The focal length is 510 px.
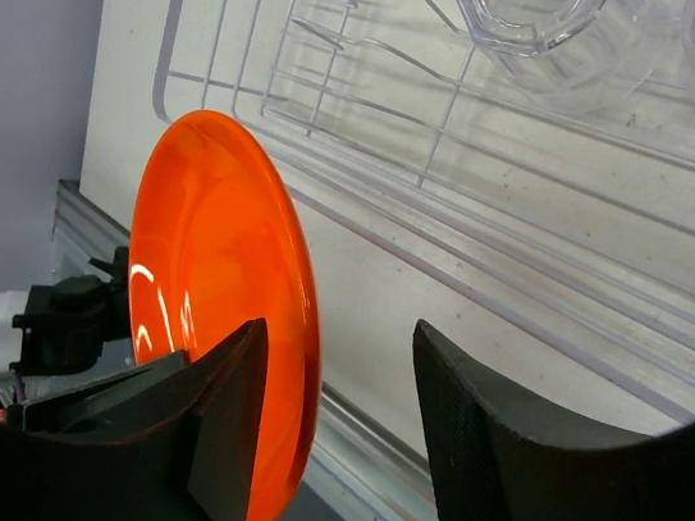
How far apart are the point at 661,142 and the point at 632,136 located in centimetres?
1.5

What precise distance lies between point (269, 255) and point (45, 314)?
355mm

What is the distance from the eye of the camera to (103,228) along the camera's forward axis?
0.649 metres

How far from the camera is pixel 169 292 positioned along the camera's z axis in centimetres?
23.3

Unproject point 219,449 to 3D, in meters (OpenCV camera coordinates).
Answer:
(-0.023, 0.033, 0.089)

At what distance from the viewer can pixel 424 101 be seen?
1.176 ft

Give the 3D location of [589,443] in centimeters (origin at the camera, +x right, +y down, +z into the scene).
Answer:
(2.9, 2.2, 6.2)

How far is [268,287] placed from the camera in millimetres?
180

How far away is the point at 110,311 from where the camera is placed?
468 mm

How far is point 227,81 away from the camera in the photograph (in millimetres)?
489

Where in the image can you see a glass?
(549,1)

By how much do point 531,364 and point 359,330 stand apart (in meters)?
0.139

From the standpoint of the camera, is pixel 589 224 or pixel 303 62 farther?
pixel 303 62

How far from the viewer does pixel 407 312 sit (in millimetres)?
382

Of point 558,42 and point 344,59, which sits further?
point 344,59

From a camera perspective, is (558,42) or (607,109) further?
(607,109)

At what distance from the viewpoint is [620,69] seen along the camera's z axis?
280 mm

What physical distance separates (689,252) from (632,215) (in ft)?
0.111
